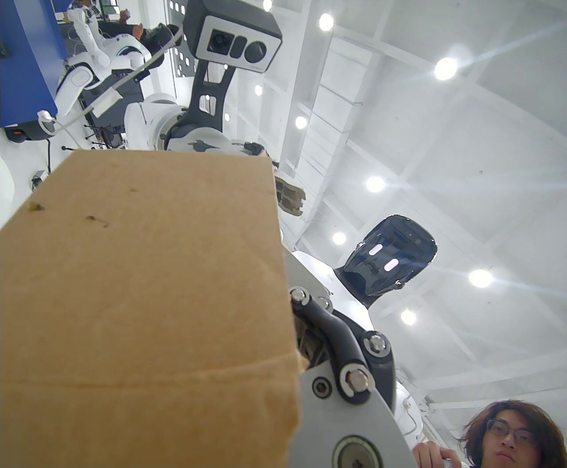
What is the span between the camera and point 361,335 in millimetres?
79

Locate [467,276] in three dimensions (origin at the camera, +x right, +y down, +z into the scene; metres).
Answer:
(4.315, 0.829, 4.551)

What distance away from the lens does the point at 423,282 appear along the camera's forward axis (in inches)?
209.61

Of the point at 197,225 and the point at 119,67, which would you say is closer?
the point at 197,225

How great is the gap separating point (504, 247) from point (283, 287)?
5818 mm

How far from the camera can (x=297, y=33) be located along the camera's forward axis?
193.70 inches

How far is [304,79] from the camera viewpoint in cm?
542.5

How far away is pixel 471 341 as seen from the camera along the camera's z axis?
489.1 centimetres

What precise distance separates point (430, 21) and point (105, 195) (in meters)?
5.743

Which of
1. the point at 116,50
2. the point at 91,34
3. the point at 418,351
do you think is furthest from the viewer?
the point at 418,351

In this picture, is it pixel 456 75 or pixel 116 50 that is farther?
pixel 456 75

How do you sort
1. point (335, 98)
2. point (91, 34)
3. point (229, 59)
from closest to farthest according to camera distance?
point (229, 59)
point (91, 34)
point (335, 98)

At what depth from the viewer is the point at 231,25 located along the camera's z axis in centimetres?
13.1

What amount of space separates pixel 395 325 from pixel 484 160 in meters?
4.839

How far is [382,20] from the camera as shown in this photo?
368.4 cm

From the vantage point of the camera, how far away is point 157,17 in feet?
17.581

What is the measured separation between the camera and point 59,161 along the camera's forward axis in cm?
246.8

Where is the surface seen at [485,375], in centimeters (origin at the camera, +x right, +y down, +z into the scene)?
(529.7, 342.2, 481.8)

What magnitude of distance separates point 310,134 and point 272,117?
5.273 ft

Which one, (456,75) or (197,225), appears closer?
(197,225)

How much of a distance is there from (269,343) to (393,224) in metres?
0.571

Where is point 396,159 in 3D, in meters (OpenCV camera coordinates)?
(2.806, -1.856, 4.821)

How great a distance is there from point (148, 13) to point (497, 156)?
892.3 centimetres
